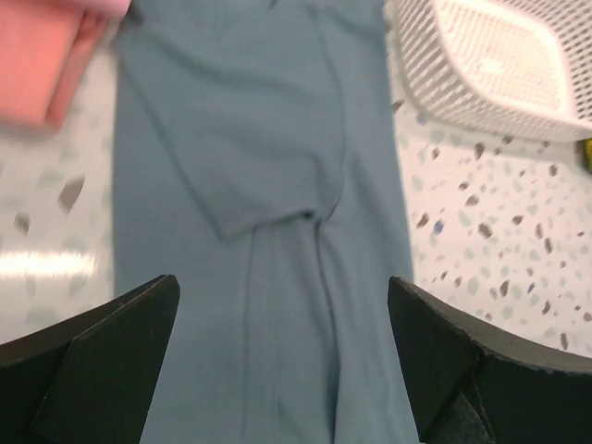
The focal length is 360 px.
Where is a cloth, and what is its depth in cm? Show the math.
Location: (257, 193)
Opposite edges: (114, 227), (405, 218)
Size in the image = √((405 - 114)² + (227 - 218)²) = 291 px
Real size ≈ 27.1 cm
Distance from the camera = focal length · real size / size in the image = 360 · 27.1 / 291 = 33.5 cm
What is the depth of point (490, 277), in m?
0.412
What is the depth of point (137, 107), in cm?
29.4
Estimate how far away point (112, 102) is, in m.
0.287
